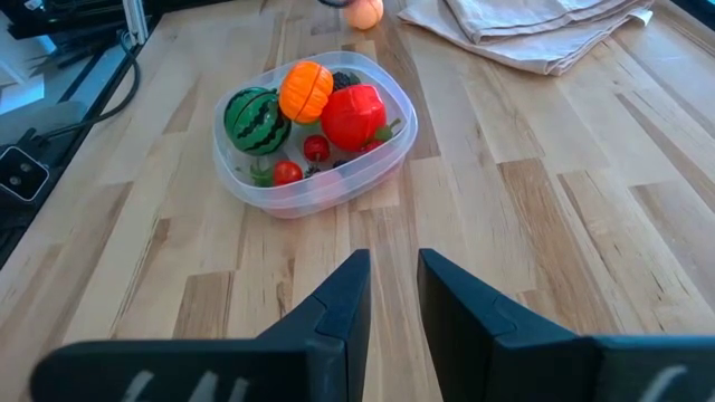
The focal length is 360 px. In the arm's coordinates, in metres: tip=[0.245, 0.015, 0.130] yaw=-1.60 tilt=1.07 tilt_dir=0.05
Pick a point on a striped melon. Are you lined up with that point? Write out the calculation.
Striped melon: pixel (257, 123)
Where the gripper would land if lowered vertically: (417, 384)
Gap right in the image ≈ -0.113 m
Gap up in the image ≈ 0.189 m
Image right, in the arm's axes = (cos(yaw), sin(yaw)) = (cos(-1.60), sin(-1.60)) = (-0.029, -1.000)
Image up, in the arm's axes = (-sin(yaw), cos(yaw)) = (1.000, -0.029)
Move = gap right · image right + gap up · image up = -0.113 · (-0.029, -1.000) + 0.189 · (1.000, -0.029) = (0.192, 0.108) m
New position = tip + move = (0.245, 0.015) + (0.192, 0.108) = (0.437, 0.123) m
Length of the move = √(0.192² + 0.108²) = 0.220 m
Lined up (within 0.02 m)? 0.220 ≥ 0.02, so no
